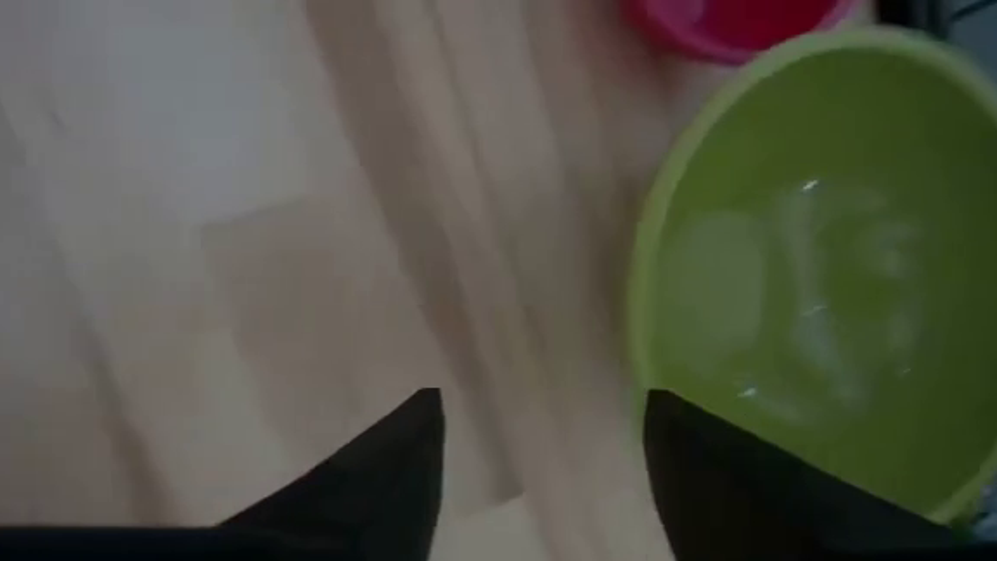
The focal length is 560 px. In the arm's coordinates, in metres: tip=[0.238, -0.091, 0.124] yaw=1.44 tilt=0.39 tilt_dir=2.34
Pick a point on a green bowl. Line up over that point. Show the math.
Green bowl: at (828, 260)
Where the gripper would land: (431, 338)
Offset right in the picture: about 0.195 m
Offset up in the picture: about 0.035 m
Picture right, in the arm's axes = (cos(yaw), sin(yaw)) = (cos(1.44), sin(1.44)) = (0.130, 0.991)
Picture up, in the arm's axes = (-sin(yaw), cos(yaw)) = (-0.991, 0.130)
Move = offset right * picture right + offset up * picture up = 0.195 * (0.130, 0.991) + 0.035 * (-0.991, 0.130) = (-0.009, 0.198) m
New position = tip + move = (0.238, -0.091) + (-0.009, 0.198) = (0.229, 0.107) m
Distance to move = sqrt((-0.009)^2 + 0.198^2) = 0.198 m
Lined up to begin with (within 0.02 m)? 0.198 >= 0.02, so no
